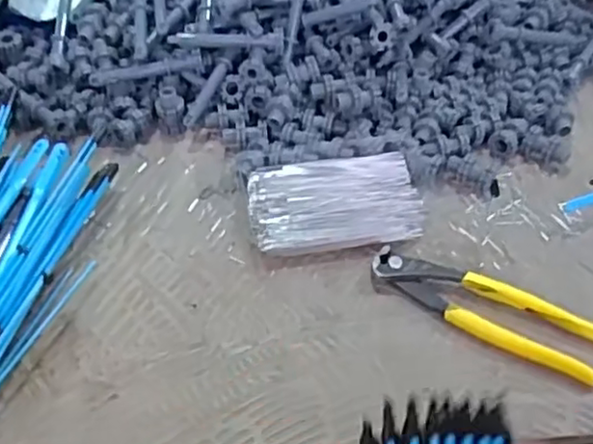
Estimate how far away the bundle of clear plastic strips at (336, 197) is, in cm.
50.6
